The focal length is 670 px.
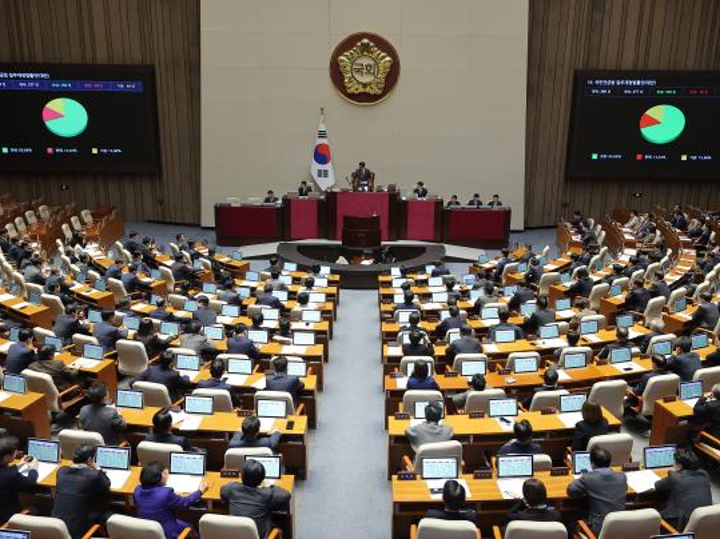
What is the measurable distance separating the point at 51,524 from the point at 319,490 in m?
3.17

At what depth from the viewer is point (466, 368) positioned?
9.08 metres

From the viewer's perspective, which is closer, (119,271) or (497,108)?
(119,271)

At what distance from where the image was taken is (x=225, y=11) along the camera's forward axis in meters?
20.6

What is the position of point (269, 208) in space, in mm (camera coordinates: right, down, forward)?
(-2694, -1803, 19996)

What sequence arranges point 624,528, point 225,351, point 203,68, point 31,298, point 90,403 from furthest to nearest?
point 203,68, point 31,298, point 225,351, point 90,403, point 624,528

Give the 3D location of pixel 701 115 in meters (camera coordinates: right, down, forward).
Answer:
(10.84, -4.89, 21.17)

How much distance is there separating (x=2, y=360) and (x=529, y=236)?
16.5 metres

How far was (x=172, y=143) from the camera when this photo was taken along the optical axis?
22.3m

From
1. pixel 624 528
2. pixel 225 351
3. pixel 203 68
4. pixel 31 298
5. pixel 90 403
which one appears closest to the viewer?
pixel 624 528

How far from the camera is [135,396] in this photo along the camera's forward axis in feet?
25.8

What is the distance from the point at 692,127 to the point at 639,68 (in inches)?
99.7

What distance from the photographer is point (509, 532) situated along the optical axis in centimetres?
527

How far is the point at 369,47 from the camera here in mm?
20795

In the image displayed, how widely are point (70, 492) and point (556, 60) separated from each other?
20.0m

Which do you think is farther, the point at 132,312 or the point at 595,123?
the point at 595,123

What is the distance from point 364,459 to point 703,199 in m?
19.0

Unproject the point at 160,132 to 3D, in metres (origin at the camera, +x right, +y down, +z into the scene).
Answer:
(-6.53, -4.49, 22.18)

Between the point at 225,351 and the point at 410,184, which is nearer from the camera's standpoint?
the point at 225,351

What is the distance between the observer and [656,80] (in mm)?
20988

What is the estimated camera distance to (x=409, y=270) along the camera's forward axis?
56.1 ft

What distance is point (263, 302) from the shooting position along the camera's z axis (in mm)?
12262

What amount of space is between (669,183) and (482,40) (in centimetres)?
805
